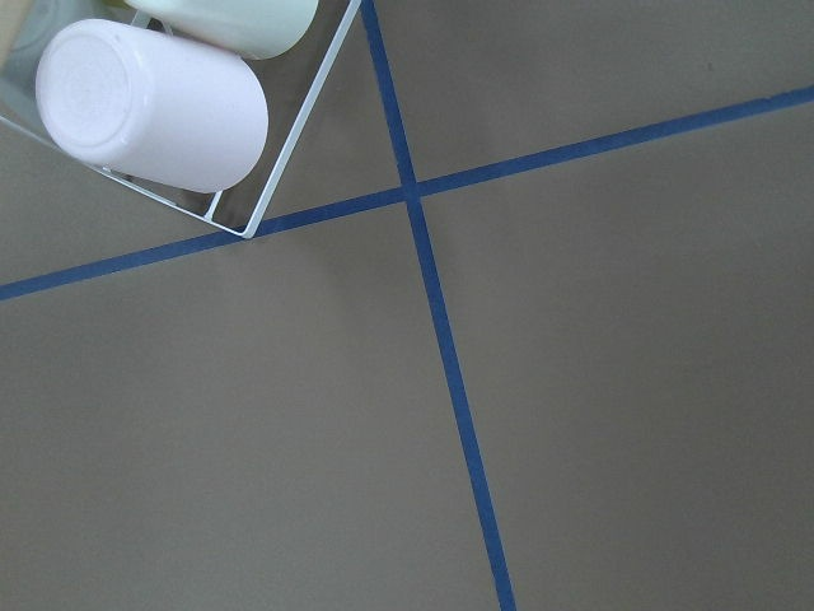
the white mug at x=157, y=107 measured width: 6 cm
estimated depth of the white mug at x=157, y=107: 24 cm
